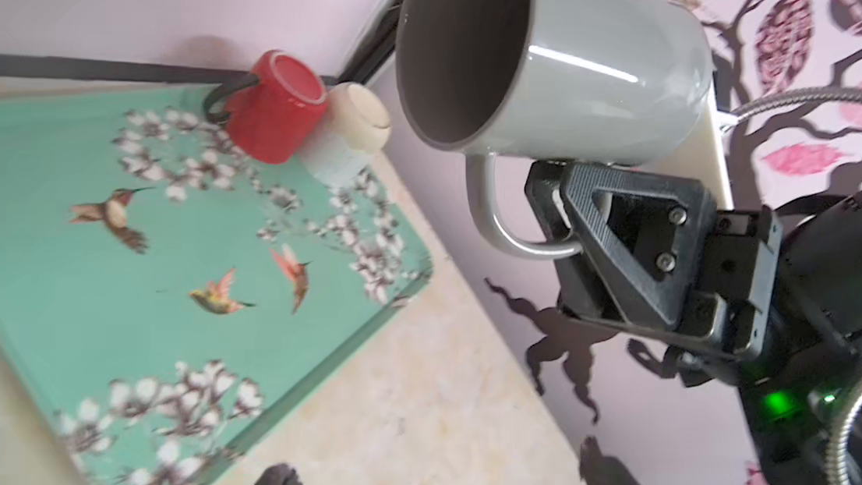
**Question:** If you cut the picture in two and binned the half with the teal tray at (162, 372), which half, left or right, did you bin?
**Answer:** left

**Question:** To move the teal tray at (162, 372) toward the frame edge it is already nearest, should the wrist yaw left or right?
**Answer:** right

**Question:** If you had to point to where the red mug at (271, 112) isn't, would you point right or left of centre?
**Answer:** right

